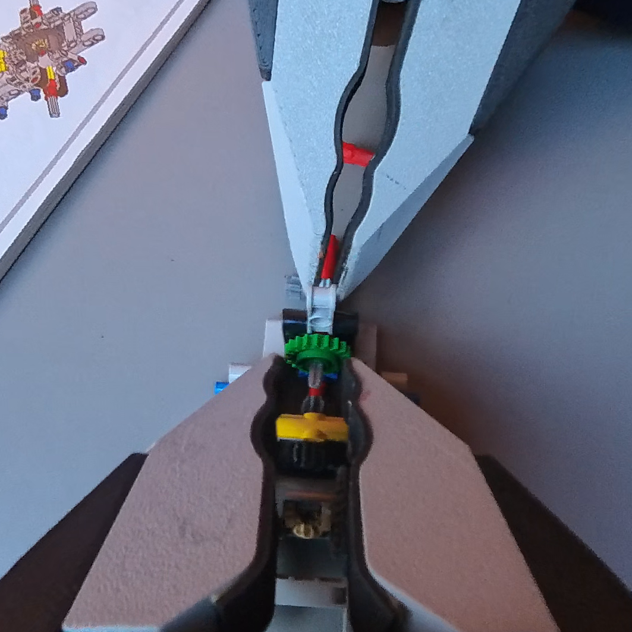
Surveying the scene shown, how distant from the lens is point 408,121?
0.484 ft

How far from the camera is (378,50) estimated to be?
251 millimetres

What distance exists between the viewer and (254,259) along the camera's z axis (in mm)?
199

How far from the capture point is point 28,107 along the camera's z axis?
22.1 cm

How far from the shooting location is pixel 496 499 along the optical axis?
0.080m

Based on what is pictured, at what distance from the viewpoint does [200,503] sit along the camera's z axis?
78mm

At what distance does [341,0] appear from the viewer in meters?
0.142

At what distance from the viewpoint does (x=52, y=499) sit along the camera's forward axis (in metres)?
0.152

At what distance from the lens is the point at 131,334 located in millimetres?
181
